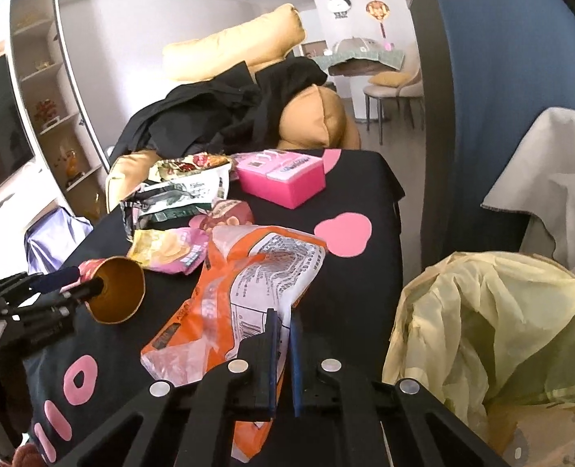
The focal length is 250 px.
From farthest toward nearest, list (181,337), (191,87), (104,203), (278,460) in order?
(104,203), (191,87), (181,337), (278,460)

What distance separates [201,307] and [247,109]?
697 mm

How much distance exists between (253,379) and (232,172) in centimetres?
32.3

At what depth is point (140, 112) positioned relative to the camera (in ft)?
2.196

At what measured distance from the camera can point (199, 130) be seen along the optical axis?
60.5 cm

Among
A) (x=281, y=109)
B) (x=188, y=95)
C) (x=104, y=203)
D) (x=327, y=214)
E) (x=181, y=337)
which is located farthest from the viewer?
(x=104, y=203)

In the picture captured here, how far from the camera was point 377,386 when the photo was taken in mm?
69

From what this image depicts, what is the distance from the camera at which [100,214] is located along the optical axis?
1582 millimetres

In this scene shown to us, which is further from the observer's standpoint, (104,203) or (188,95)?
(104,203)

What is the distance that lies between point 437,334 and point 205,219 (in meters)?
0.274

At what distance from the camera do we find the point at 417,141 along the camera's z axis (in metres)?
1.883

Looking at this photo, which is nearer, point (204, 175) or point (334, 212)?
point (334, 212)

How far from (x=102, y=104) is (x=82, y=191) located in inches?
32.10

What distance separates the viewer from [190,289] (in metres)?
0.236

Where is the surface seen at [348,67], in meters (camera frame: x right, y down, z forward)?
(0.590, -1.618, 2.003)

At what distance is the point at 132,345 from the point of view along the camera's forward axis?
18.8 cm

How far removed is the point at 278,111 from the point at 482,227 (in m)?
0.495

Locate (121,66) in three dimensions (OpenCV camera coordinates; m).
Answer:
(-1.506, -1.604, 1.569)

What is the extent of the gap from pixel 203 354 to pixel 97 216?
2.033 meters

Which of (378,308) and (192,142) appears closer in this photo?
(378,308)

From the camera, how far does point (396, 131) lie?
214.7 cm

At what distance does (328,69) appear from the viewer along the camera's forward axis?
2.139m

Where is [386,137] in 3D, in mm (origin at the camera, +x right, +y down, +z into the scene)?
(876, -864, 2015)
